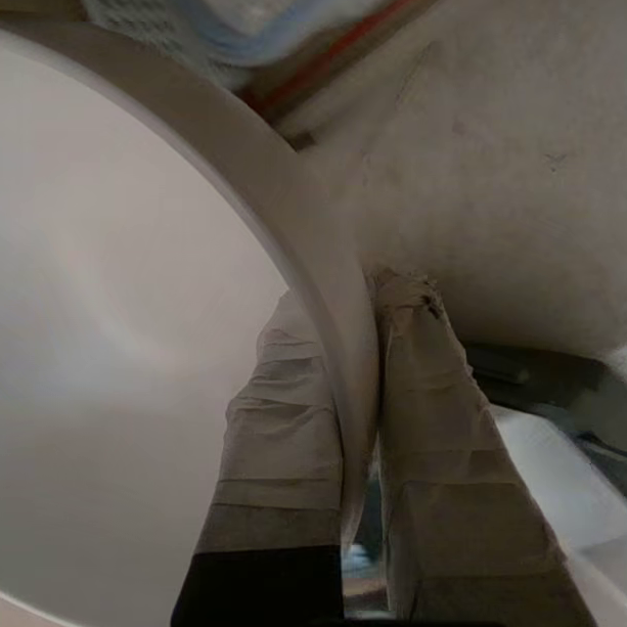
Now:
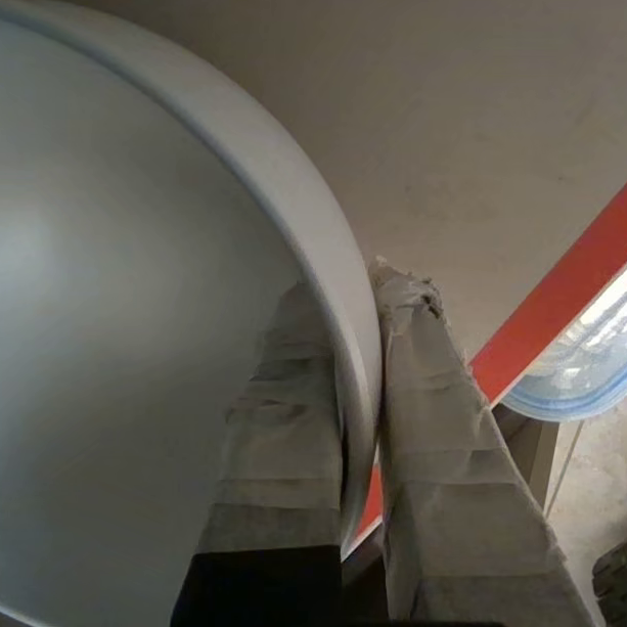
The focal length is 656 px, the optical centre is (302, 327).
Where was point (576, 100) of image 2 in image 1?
out of view
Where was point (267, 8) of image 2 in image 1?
out of view
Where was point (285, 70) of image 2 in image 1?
out of view
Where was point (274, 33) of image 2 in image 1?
out of view
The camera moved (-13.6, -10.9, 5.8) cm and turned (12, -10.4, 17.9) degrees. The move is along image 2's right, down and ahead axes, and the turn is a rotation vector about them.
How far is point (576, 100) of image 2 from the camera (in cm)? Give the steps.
In image 1: out of view, so can't triangulate
Depth ≈ 10.6 cm
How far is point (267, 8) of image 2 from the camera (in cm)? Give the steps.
In image 1: out of view, so can't triangulate
Depth ≈ 11.6 cm
